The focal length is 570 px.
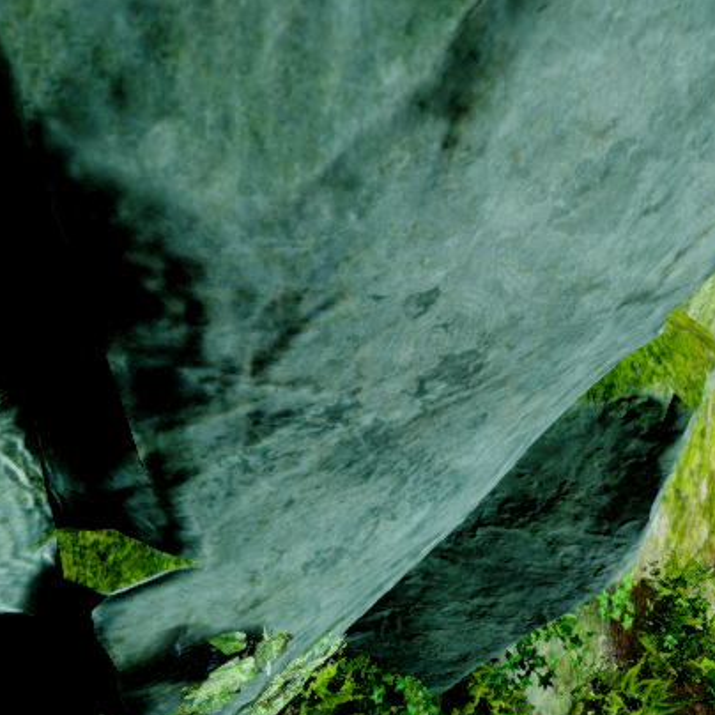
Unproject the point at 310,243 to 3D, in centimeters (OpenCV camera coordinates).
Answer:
(-7, -17, 92)

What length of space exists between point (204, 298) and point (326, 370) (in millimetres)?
282

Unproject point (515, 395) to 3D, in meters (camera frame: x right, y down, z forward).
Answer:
(0.45, 0.11, 1.55)

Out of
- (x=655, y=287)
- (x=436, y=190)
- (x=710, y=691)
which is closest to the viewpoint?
(x=436, y=190)

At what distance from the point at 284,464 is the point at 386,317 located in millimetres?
482

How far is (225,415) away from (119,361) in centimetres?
22

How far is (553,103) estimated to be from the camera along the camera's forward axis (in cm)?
90

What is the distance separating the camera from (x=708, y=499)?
521 cm

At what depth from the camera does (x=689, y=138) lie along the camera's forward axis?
42.3 inches

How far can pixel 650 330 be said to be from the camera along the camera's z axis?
1.90 m

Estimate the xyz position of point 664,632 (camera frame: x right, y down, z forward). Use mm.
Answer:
(2751, 2465, 4578)

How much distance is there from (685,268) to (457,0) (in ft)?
3.40

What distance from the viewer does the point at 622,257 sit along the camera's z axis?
125 centimetres

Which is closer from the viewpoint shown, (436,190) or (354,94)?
(354,94)

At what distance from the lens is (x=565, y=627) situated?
4.01 meters

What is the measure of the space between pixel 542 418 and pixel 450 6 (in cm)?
144

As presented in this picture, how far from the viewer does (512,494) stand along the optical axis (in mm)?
2618

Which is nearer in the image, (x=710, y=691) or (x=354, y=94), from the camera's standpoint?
(x=354, y=94)

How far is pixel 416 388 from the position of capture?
1.32 meters

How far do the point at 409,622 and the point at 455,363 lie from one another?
2.54 meters

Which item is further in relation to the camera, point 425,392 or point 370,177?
point 425,392

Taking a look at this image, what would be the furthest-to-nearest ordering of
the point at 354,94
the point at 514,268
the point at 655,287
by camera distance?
the point at 655,287 > the point at 514,268 > the point at 354,94

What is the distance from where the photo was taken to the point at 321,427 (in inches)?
51.0
